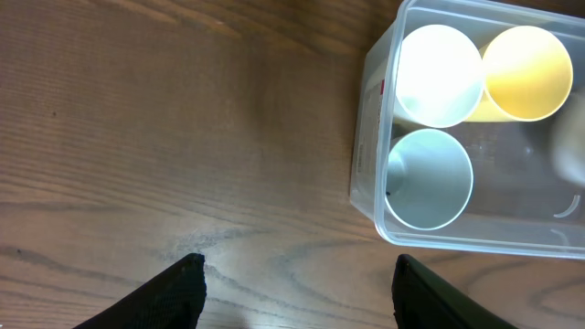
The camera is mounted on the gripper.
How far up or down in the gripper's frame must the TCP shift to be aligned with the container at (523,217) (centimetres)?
The up/down offset of the container at (523,217) from the tool axis, in the end effector's frame, is 13.1 centimetres down.

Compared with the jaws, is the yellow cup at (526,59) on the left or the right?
With respect to the fingers, the yellow cup at (526,59) is located on the right.

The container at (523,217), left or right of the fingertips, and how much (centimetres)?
To be in line with the container at (523,217), the fingertips should slide 26.3 centimetres to the right.

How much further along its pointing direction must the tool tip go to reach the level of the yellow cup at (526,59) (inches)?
Looking down the gripper's axis, the fingertips are behind the yellow cup at (526,59) by 7.5 inches.

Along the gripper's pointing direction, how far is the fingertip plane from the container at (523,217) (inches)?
For the fingertips to be even with the container at (523,217), the arm must advance 8.1 inches.

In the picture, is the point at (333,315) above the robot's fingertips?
No.

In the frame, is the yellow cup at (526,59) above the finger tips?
Yes.

